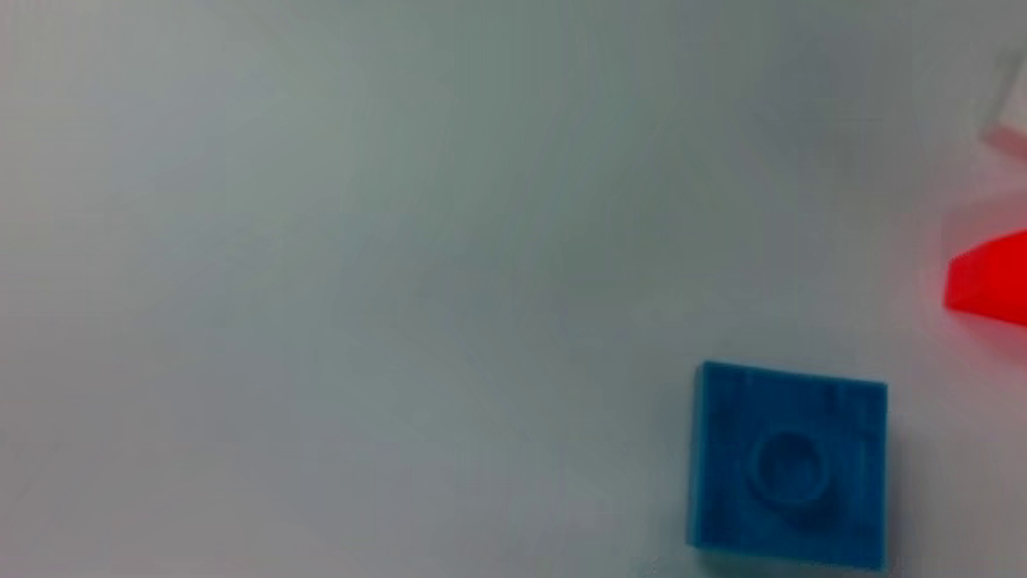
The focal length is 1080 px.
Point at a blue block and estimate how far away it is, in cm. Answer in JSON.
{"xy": [786, 462], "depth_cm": 19.4}
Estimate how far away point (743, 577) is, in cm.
19.8
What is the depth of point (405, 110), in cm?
22.2
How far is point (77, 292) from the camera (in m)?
0.211
